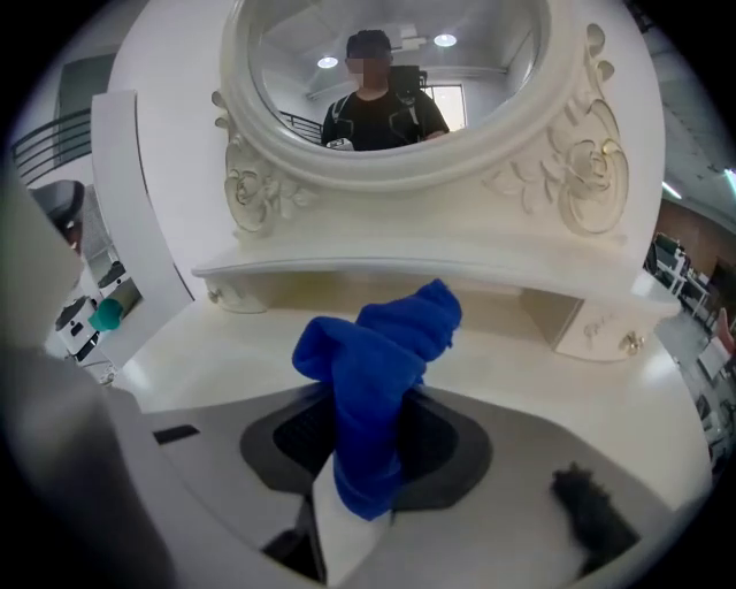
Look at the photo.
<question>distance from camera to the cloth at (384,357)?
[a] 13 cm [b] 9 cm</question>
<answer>[b]</answer>
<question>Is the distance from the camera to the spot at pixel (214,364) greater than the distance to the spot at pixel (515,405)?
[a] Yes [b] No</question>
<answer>[a]</answer>
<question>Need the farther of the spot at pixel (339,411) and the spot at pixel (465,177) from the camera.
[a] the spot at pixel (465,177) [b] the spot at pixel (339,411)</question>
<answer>[a]</answer>
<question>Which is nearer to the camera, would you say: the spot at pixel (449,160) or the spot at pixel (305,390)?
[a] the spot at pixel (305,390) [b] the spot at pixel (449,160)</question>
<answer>[a]</answer>
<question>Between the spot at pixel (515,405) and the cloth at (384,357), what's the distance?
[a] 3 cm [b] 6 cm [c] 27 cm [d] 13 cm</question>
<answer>[d]</answer>
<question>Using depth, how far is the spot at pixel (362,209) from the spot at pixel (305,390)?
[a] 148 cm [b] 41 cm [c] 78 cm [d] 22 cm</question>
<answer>[d]</answer>
